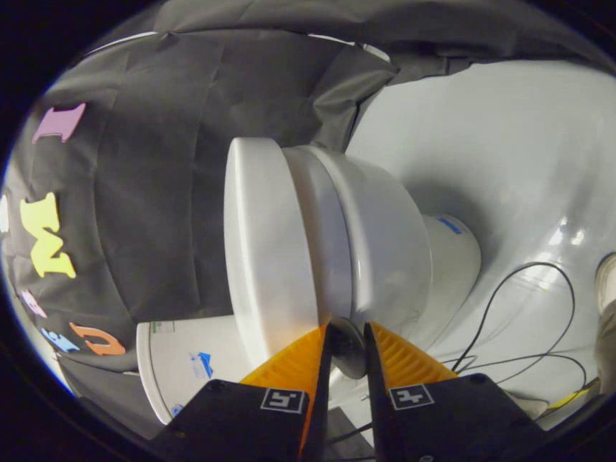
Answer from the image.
Question: Is the spot at [464, 198] farther from the camera than the spot at [506, 201]?
Answer: yes

Question: which one closer to camera, the spot at [379, 383] or the spot at [522, 198]?
Answer: the spot at [379, 383]

Question: Depth check: is the spot at [495, 280] in front of the spot at [305, 127] from the camera's point of view?
Answer: yes

Question: the depth at the spot at [184, 369]? [centimeters]
Answer: 36.0 centimetres

Question: Find the distance between the spot at [184, 369] and the spot at [464, 198]. [centimeters]
Answer: 79.6 centimetres

